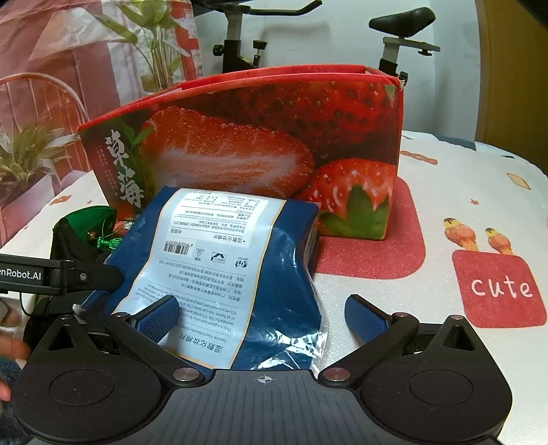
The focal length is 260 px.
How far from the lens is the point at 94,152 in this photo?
0.221m

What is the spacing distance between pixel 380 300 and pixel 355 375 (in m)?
0.109

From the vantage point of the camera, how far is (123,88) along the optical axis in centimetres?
51.9

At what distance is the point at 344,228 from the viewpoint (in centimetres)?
19.9

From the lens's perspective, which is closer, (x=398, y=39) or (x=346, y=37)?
(x=398, y=39)

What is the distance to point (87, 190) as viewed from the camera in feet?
1.301

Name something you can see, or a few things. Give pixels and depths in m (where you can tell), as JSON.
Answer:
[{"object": "exercise bike", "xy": [400, 20]}, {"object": "plant", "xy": [154, 34], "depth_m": 0.529}, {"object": "strawberry box", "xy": [257, 136], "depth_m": 0.168}, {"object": "white patterned tablecloth", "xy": [462, 191], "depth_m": 0.235}]

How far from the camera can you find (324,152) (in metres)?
0.162

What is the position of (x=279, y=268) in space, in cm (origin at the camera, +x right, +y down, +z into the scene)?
(0.9, 1.7, 14.3)

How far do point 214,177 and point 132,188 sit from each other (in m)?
0.105

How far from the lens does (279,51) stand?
0.958 meters

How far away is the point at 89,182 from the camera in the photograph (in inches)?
17.11

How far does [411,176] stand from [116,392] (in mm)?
336

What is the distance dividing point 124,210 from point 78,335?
0.232m

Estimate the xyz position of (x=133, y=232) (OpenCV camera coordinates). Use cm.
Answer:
(-10.5, -0.6, 18.9)

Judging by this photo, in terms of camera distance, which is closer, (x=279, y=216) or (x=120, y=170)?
(x=279, y=216)

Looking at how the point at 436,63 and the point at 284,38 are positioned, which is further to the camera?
the point at 284,38

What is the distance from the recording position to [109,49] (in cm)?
42.4
